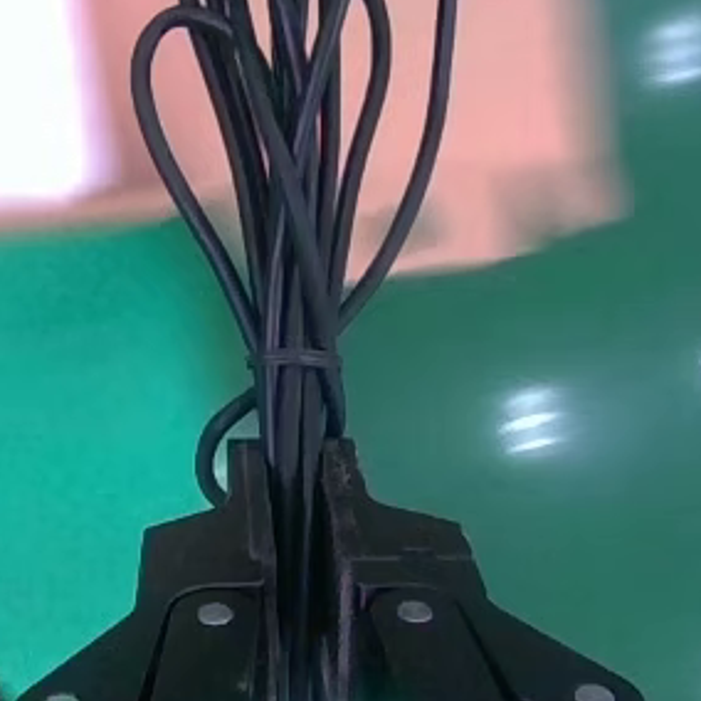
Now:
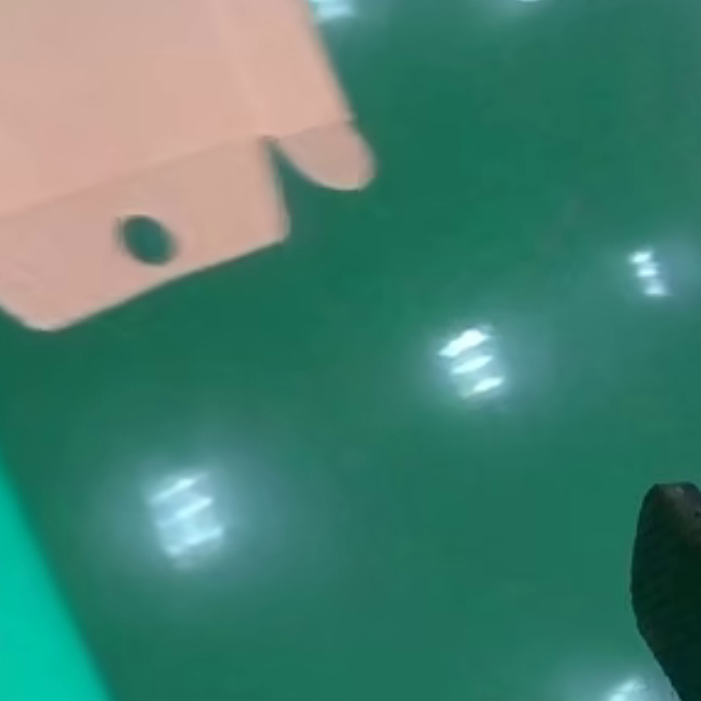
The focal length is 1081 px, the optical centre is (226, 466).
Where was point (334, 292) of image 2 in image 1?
[510, 317]
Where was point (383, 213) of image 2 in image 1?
[568, 255]
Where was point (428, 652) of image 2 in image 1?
hidden
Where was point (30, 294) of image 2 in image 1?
hidden
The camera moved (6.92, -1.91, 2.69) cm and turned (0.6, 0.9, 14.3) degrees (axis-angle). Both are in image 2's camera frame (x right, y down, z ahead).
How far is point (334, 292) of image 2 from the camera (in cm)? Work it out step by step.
In image 1: (510, 317)
Lens distortion: small
Corrected for the turn = (510, 317) rotated by (-0.6, -0.9, -14.3) degrees = (448, 266)
Shift in x = 448 - 334 = 114 px
Pixels from centre = 448 - 226 = 222 px
Depth = (focal length * move right - pixels from centre * move ahead) / shift = (1081 * 6.92 - 222 * 2.69) / 114 = (7480.52 - 597.18) / 114 = 6883.34 / 114 = 60.4 cm
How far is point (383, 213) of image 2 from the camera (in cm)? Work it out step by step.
In image 1: (568, 255)
Lens distortion: small
Corrected for the turn = (568, 255) rotated by (-0.6, -0.9, -14.3) degrees = (488, 192)
Shift in x = 488 - 383 = 105 px
Pixels from centre = 488 - 226 = 262 px
Depth = (focal length * move right - pixels from centre * move ahead) / shift = (1081 * 6.92 - 262 * 2.69) / 105 = (7480.52 - 704.78) / 105 = 6775.74 / 105 = 64.5 cm
